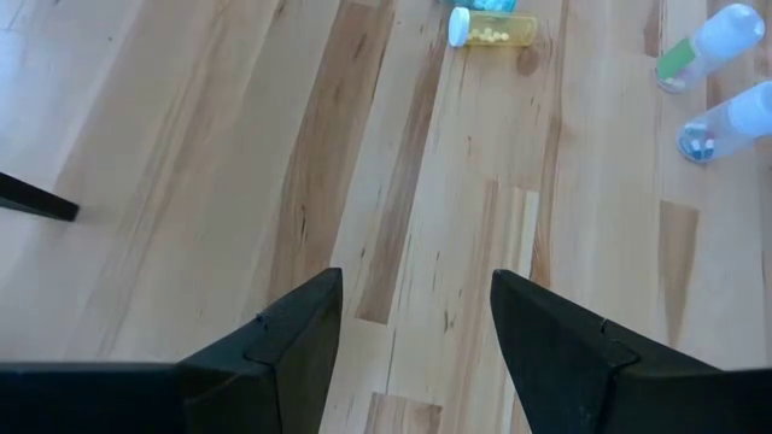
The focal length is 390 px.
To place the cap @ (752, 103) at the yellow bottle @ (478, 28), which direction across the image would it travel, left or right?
Left.

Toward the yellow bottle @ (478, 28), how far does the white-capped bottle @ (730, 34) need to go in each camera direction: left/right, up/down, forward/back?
Left 16.0 centimetres, up 2.2 centimetres and forward 3.7 centimetres.

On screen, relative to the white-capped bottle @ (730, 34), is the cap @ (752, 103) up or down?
Down.

